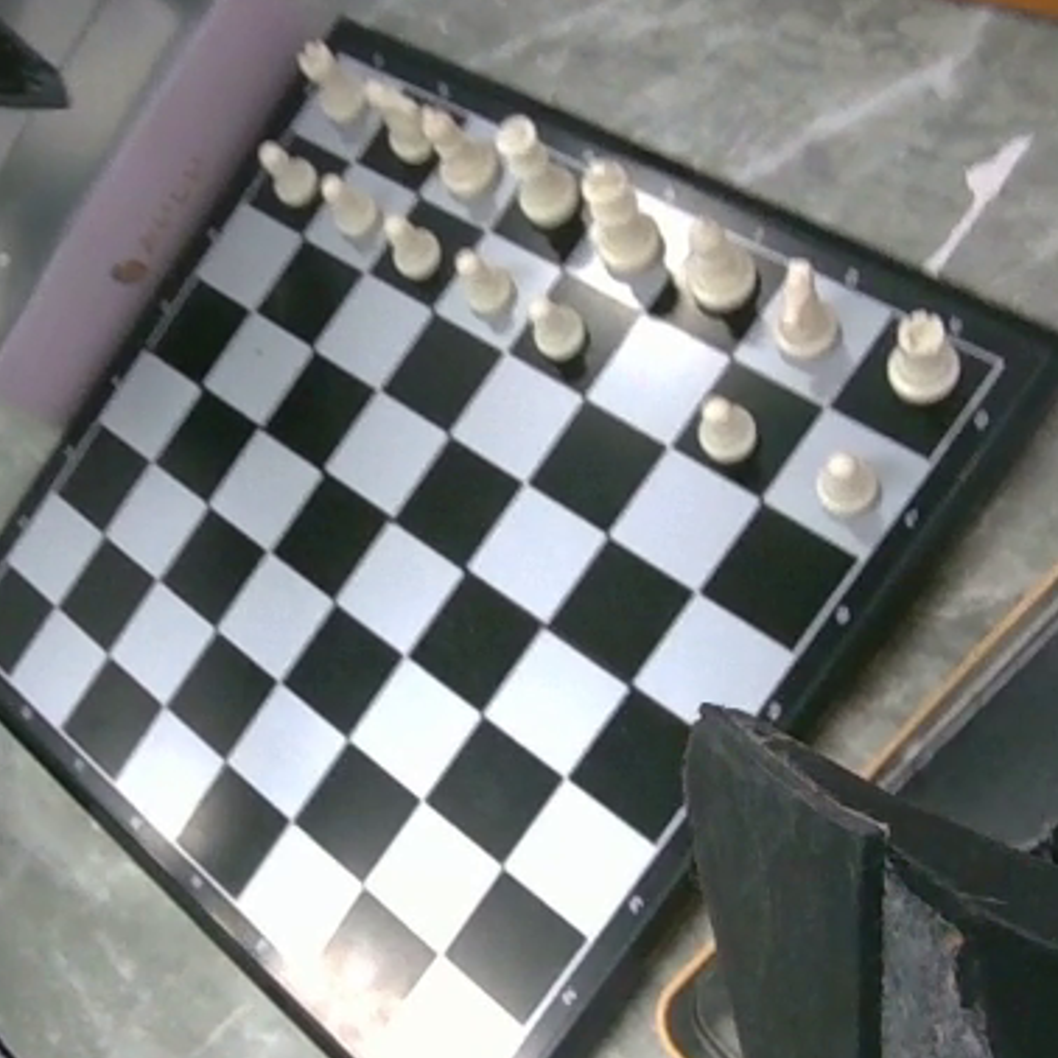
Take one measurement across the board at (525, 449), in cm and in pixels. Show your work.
Real size: about 28.0 cm
Opposite edges: (190, 910), (717, 186)
Apparent size = sqrt((717 - 190)^2 + (910 - 186)^2) = 895 px
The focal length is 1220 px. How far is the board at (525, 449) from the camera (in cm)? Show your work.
Depth = focal length * real size / apparent size = 1220 * 28.0 / 895 = 38.2 cm
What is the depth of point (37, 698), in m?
0.435
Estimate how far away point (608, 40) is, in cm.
41.5
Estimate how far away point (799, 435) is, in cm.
34.1
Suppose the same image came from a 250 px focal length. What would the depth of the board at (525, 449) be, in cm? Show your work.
Depth = focal length * real size / apparent size = 250 * 28.0 / 895 = 7.8 cm
